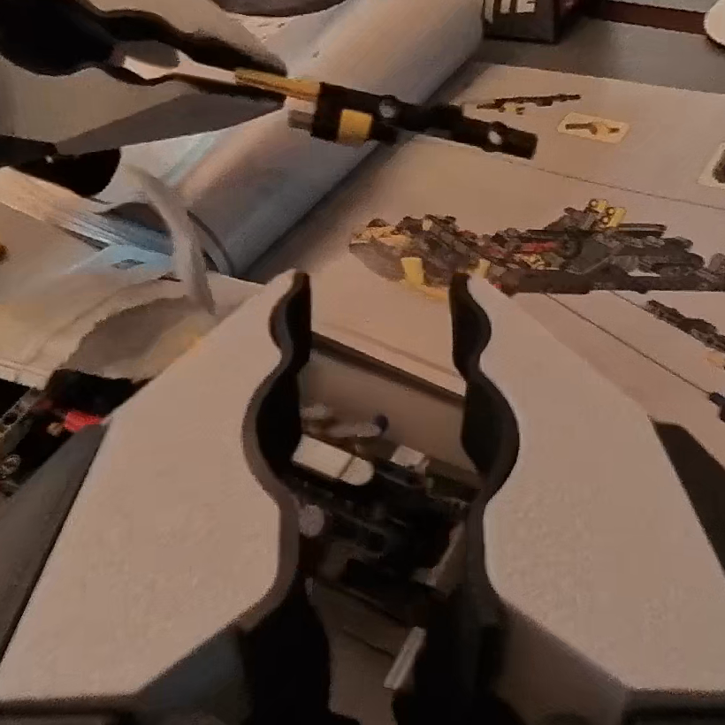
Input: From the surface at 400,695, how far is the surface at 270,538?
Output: approx. 0.123 metres
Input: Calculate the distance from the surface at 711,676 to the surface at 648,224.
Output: approx. 0.232 metres
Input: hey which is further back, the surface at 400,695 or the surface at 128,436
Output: the surface at 400,695
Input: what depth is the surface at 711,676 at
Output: approx. 0.063 metres
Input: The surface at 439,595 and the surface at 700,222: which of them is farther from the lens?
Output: the surface at 700,222
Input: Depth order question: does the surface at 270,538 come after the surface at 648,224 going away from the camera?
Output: no
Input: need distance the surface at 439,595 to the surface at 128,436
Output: approx. 0.110 metres
